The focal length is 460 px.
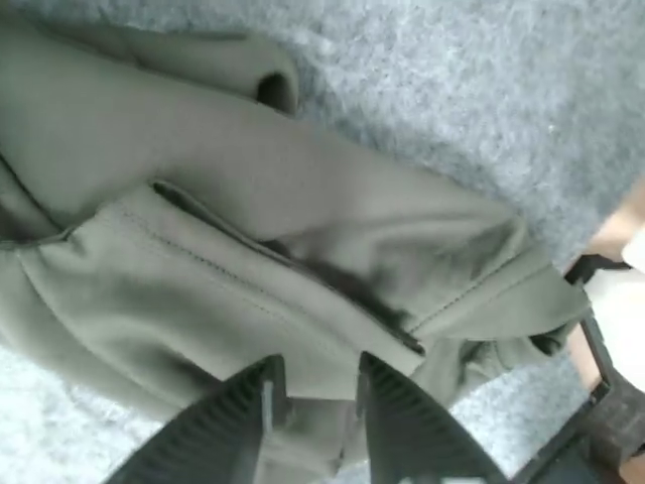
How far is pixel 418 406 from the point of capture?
90mm

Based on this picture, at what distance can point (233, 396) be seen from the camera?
0.096 meters
